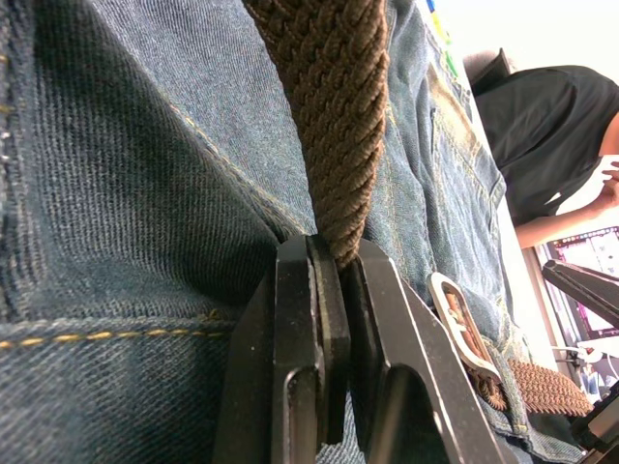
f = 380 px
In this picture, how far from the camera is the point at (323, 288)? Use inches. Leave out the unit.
2.8
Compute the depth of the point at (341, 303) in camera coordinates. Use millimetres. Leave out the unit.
68
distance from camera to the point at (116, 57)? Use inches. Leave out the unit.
2.9
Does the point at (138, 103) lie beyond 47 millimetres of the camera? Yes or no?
Yes
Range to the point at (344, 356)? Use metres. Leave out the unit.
0.063
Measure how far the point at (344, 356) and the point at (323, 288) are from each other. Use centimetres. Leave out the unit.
1.3
